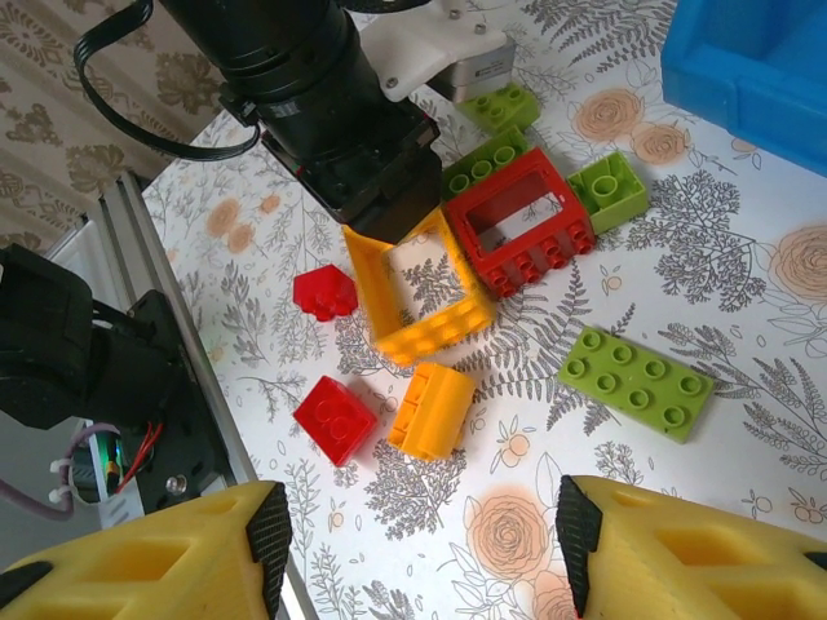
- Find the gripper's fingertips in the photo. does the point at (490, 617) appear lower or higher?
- lower
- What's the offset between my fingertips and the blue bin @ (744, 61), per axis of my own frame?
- right 147 mm, up 78 mm and forward 179 mm
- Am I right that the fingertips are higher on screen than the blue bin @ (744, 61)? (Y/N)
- N
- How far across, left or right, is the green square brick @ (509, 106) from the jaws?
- right 61 mm
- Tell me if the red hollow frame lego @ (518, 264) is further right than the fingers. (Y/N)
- Y
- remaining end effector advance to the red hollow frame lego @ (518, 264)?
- 184 mm
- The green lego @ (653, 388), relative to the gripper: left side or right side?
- right
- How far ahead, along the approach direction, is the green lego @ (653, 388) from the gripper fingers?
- 124 mm
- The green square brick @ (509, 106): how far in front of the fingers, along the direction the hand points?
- 283 mm
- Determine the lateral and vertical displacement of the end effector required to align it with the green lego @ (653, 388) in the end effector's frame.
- right 109 mm and down 59 mm
